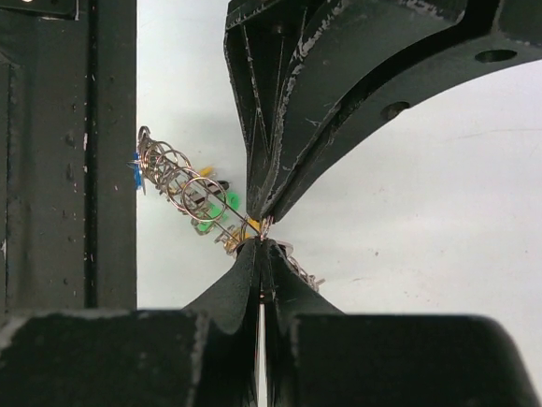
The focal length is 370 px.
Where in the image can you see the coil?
(181,182)

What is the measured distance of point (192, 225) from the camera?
0.347 metres

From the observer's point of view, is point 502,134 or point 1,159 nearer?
point 1,159

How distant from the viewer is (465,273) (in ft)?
1.448

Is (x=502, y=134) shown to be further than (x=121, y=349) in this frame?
Yes

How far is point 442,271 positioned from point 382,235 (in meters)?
0.092

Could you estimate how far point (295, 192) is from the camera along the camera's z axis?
148mm

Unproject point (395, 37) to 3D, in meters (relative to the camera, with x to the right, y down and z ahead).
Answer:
(0.028, -0.037, 0.082)

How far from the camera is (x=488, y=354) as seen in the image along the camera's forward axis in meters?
0.032

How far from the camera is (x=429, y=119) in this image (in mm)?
436

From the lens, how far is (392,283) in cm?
41.1

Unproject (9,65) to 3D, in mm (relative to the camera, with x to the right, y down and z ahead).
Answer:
(-223, -117, 304)

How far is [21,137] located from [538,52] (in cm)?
35.3

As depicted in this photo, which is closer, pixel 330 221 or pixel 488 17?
pixel 488 17

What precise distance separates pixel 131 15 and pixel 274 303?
354 millimetres

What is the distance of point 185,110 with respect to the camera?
1.148ft

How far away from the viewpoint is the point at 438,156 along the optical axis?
1.436 ft

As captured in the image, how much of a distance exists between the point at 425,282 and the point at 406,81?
0.373 metres
